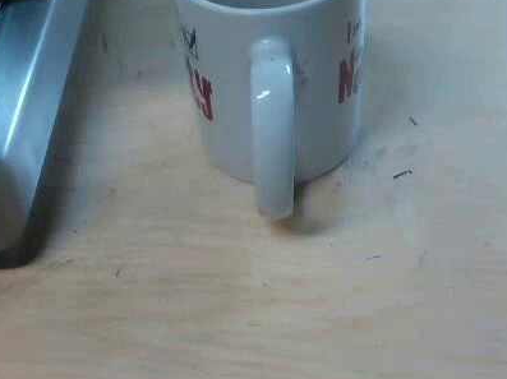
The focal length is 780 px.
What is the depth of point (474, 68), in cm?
40.5
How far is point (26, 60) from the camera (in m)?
0.356
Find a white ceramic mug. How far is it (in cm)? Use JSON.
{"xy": [268, 78], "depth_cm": 29.6}
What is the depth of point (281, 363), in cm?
31.5
